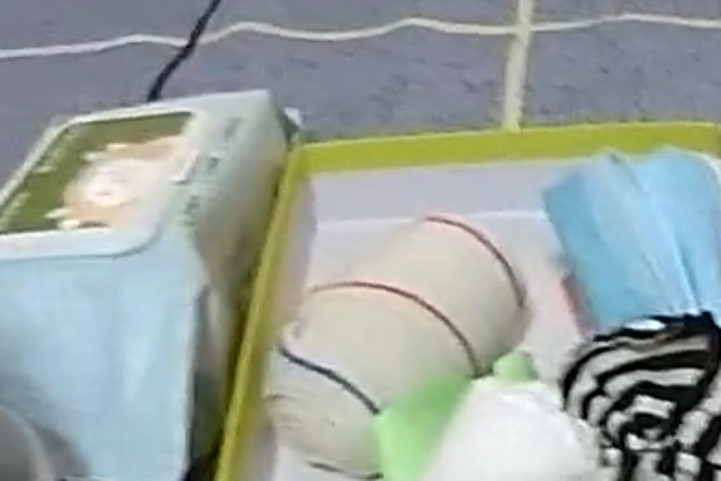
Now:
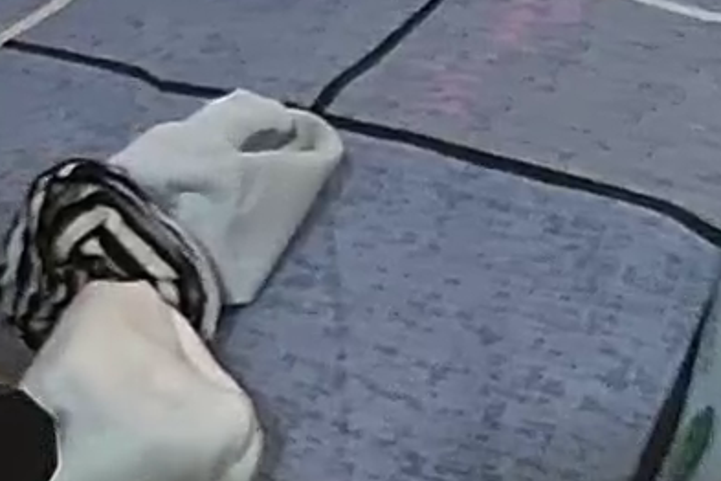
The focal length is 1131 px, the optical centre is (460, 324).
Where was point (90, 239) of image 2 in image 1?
out of view
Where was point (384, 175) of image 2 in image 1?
out of view
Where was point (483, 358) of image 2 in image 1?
out of view
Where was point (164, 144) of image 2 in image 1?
out of view
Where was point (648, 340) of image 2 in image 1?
out of view
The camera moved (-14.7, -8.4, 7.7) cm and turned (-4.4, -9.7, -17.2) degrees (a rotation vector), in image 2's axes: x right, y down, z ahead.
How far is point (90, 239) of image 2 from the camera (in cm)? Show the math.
In image 1: out of view, so can't triangulate
Estimated depth ≈ 29.5 cm
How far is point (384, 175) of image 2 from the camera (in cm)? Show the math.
In image 1: out of view, so can't triangulate
Estimated depth ≈ 39.2 cm
